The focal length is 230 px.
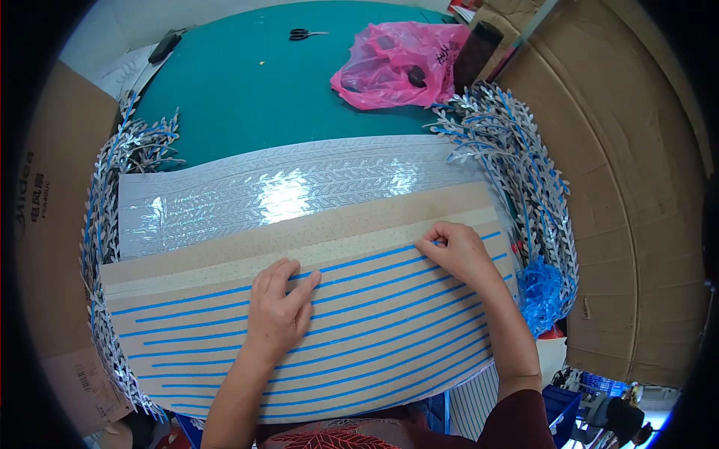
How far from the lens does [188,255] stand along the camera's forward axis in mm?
315

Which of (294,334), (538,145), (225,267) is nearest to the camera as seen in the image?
(294,334)

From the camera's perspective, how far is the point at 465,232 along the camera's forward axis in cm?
32.0

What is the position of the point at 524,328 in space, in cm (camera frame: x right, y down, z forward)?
(25.0, 15.6, 27.3)

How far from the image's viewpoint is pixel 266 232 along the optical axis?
349 millimetres

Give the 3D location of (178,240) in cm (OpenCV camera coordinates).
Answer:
(-33.7, 2.1, 31.6)

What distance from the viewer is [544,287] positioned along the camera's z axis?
322mm

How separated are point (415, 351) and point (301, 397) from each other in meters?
0.203

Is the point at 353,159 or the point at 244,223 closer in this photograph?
the point at 244,223

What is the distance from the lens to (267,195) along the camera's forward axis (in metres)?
0.363

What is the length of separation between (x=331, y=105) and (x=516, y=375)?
616 millimetres

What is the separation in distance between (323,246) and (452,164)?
0.991 feet

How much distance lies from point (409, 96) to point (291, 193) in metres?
0.316

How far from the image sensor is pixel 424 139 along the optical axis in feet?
1.448

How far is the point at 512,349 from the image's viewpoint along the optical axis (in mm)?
271

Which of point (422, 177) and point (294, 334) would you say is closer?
point (294, 334)

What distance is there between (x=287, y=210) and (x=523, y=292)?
483 mm

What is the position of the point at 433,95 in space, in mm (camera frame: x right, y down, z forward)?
(145, -283, 412)

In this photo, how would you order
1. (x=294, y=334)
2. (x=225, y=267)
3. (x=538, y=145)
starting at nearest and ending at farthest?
(x=294, y=334) < (x=225, y=267) < (x=538, y=145)

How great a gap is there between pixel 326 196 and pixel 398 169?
0.143m

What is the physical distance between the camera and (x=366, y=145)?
417 millimetres

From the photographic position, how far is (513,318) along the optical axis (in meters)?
0.275

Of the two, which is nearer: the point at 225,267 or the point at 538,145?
the point at 225,267
